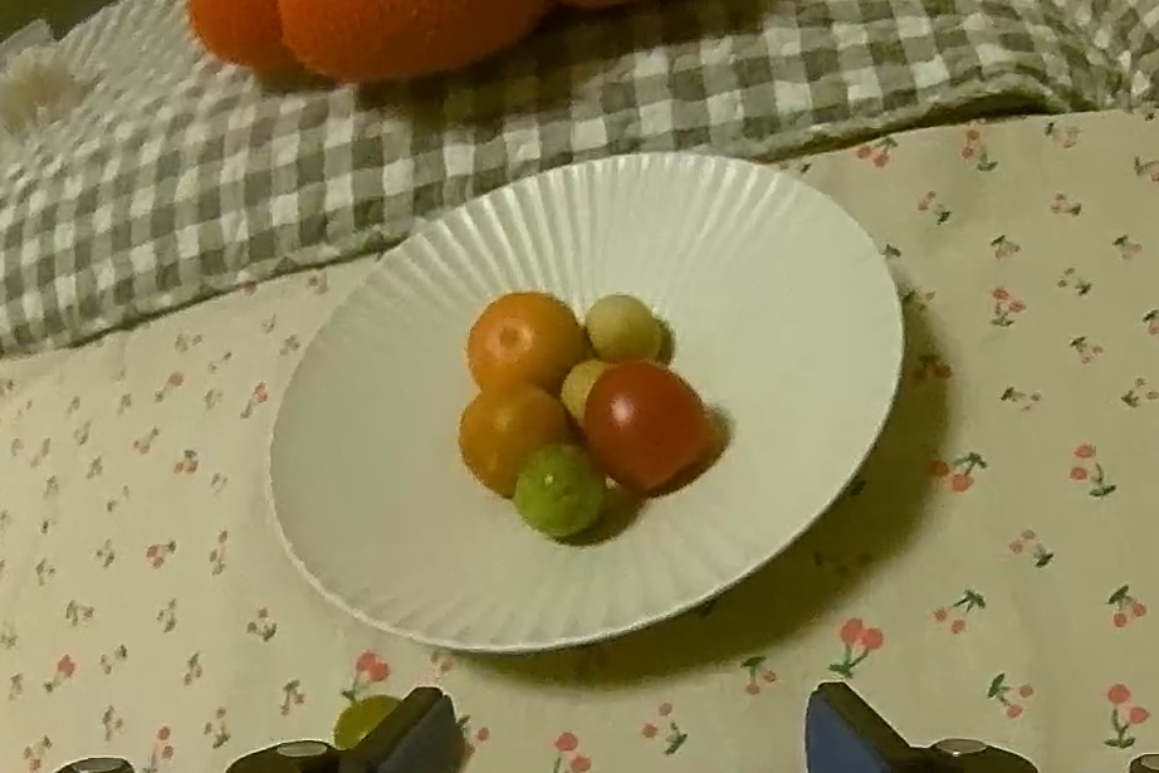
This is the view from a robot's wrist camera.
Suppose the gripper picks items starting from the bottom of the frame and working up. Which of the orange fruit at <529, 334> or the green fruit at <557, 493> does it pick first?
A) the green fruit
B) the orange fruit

A)

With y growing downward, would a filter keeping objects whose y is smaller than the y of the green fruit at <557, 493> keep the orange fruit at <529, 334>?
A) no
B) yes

B)

